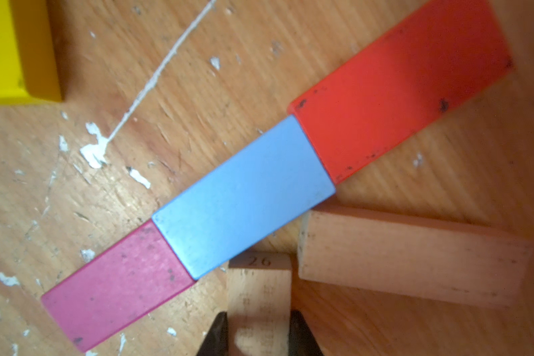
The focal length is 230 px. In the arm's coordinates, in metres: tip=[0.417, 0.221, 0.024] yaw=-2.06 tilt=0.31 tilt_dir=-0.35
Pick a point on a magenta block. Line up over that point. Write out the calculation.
Magenta block: pixel (114, 282)
Spot straight below the gripper: (260, 324)
Gap right in the image ≈ -0.057 m
Gap up in the image ≈ 0.020 m
Image right, in the arm's axes = (cos(yaw), sin(yaw)) = (cos(-2.06), sin(-2.06)) = (-0.470, -0.883)
Image up, in the arm's axes = (-sin(yaw), cos(yaw)) = (0.883, -0.470)
Move = gap right × image right + gap up × image up = -0.057 × (-0.470, -0.883) + 0.020 × (0.883, -0.470) = (0.044, 0.041) m
New position = tip + move = (0.417, 0.221) + (0.044, 0.041) = (0.461, 0.262) m
Distance to move = √(0.044² + 0.041²) = 0.060 m
Lined up to begin with (within 0.02 m)? 0.060 ≥ 0.02, so no
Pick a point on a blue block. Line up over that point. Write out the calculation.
Blue block: pixel (243, 195)
Spot straight below the gripper: (260, 324)
Gap right in the image ≈ -0.007 m
Gap up in the image ≈ 0.053 m
Image right, in the arm's axes = (cos(yaw), sin(yaw)) = (cos(-2.06), sin(-2.06)) = (-0.470, -0.883)
Image up, in the arm's axes = (-sin(yaw), cos(yaw)) = (0.883, -0.470)
Move = gap right × image right + gap up × image up = -0.007 × (-0.470, -0.883) + 0.053 × (0.883, -0.470) = (0.050, -0.019) m
New position = tip + move = (0.417, 0.221) + (0.050, -0.019) = (0.467, 0.202) m
Distance to move = √(0.050² + (-0.019)²) = 0.053 m
Lined up to begin with (within 0.02 m)? 0.053 ≥ 0.02, so no
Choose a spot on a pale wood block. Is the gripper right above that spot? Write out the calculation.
Pale wood block: pixel (260, 289)
Spot straight below the gripper: (260, 324)
Gap right in the image ≈ -0.001 m
Gap up in the image ≈ 0.020 m
Image right, in the arm's axes = (cos(yaw), sin(yaw)) = (cos(-2.06), sin(-2.06)) = (-0.470, -0.883)
Image up, in the arm's axes = (-sin(yaw), cos(yaw)) = (0.883, -0.470)
Move = gap right × image right + gap up × image up = -0.001 × (-0.470, -0.883) + 0.020 × (0.883, -0.470) = (0.018, -0.009) m
New position = tip + move = (0.417, 0.221) + (0.018, -0.009) = (0.435, 0.212) m
Distance to move = √(0.018² + (-0.009)²) = 0.02012 m
Lined up (within 0.02 m)? 0.02012 ≥ 0.02, so no
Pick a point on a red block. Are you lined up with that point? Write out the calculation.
Red block: pixel (397, 87)
Spot straight below the gripper: (260, 324)
Gap right in the image ≈ 0.042 m
Gap up in the image ≈ 0.085 m
Image right, in the arm's axes = (cos(yaw), sin(yaw)) = (cos(-2.06), sin(-2.06)) = (-0.470, -0.883)
Image up, in the arm's axes = (-sin(yaw), cos(yaw)) = (0.883, -0.470)
Move = gap right × image right + gap up × image up = 0.042 × (-0.470, -0.883) + 0.085 × (0.883, -0.470) = (0.055, -0.077) m
New position = tip + move = (0.417, 0.221) + (0.055, -0.077) = (0.472, 0.144) m
Distance to move = √(0.055² + (-0.077)²) = 0.095 m
Lined up (within 0.02 m)? 0.095 ≥ 0.02, so no
